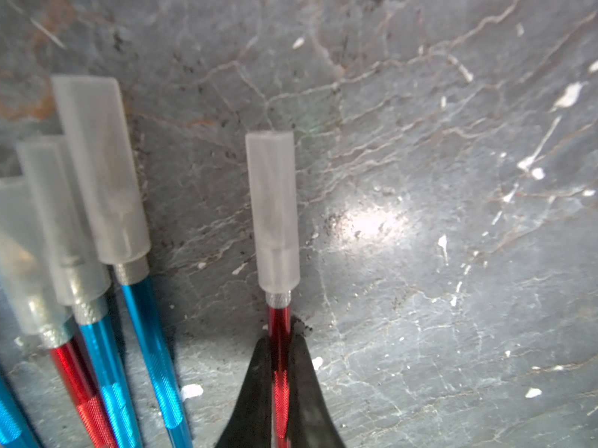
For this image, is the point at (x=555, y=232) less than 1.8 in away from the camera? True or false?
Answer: False
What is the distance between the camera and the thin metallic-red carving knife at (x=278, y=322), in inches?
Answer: 3.4 in
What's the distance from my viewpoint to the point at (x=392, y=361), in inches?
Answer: 4.2 in
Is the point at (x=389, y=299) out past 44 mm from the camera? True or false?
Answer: True
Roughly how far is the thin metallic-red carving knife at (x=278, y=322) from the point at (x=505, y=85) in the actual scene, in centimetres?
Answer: 9.1 cm
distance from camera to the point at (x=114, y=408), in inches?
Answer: 3.5 in
